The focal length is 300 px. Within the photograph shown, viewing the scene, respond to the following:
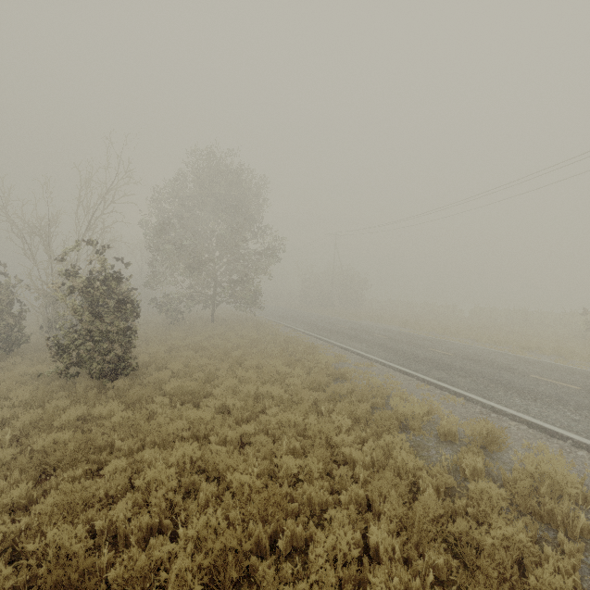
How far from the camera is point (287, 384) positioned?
1101 centimetres

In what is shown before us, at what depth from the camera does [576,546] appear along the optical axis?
12.9ft

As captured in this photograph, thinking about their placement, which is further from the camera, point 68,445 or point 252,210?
point 252,210

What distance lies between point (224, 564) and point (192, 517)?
3.48 feet

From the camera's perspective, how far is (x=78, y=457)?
19.1 ft

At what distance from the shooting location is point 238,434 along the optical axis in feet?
21.9

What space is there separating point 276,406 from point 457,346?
1235 cm

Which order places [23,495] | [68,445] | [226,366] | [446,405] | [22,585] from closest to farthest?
1. [22,585]
2. [23,495]
3. [68,445]
4. [446,405]
5. [226,366]

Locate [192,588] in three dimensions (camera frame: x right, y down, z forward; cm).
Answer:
(-117, 335, 336)

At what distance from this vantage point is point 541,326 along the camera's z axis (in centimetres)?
2463

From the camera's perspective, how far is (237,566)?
3.71m

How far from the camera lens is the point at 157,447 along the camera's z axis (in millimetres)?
6752

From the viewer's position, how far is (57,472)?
5422 millimetres

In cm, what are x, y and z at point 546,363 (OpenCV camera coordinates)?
(1121, 307, 1321)

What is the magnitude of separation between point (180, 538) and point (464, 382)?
987cm

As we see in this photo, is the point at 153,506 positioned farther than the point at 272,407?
No

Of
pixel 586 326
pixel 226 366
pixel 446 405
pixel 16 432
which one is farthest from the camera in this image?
pixel 586 326

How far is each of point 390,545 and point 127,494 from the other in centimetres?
413

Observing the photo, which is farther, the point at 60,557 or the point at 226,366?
the point at 226,366

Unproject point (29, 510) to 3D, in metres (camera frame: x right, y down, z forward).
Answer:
(-4.46, 3.63, 4.95)

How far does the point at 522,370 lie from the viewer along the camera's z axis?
461 inches
